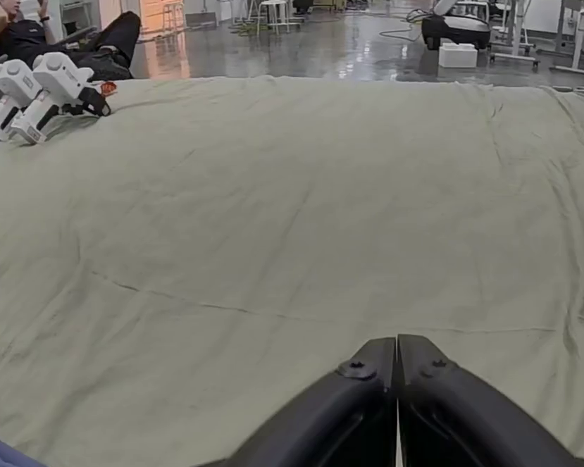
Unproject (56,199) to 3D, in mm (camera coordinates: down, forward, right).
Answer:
(-35, 557, -362)

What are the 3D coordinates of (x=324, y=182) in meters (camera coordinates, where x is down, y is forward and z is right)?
(-0.066, 0.524, 0.042)

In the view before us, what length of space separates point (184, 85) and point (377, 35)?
4.096m

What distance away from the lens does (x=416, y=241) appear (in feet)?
1.317

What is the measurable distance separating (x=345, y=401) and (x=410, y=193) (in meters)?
0.433

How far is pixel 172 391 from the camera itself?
290 millimetres

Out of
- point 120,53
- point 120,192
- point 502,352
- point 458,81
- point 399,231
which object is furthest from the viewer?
point 458,81

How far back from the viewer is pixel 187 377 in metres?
0.300

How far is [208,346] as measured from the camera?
0.324 meters

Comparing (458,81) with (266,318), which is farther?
(458,81)

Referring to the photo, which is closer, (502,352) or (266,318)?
(502,352)

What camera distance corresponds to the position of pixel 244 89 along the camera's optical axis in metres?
0.932

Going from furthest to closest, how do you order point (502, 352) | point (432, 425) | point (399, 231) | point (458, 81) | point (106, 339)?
point (458, 81) → point (399, 231) → point (106, 339) → point (502, 352) → point (432, 425)

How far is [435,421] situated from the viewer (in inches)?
2.92

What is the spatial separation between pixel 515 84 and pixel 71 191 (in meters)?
3.011

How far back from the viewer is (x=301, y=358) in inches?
11.97

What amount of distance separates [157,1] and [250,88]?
7.123 meters

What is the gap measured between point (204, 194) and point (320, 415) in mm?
478

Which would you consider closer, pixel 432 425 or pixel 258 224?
pixel 432 425

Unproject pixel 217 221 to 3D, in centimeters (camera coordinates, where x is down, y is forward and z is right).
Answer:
(-1.2, 47.3, -8.8)

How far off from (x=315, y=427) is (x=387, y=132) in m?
0.632

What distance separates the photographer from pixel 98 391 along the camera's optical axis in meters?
0.291

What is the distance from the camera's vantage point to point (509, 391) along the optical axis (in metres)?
0.245
